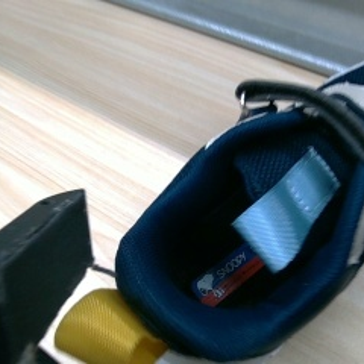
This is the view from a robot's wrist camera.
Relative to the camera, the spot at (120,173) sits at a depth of 229 millimeters.
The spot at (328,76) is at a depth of 230 millimeters.
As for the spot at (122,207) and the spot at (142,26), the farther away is the spot at (142,26).
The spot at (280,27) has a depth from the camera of 254 millimeters.
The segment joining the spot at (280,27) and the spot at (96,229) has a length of 205 millimeters.
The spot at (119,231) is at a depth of 212 millimeters.
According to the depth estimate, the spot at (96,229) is 215 millimeters from the camera.
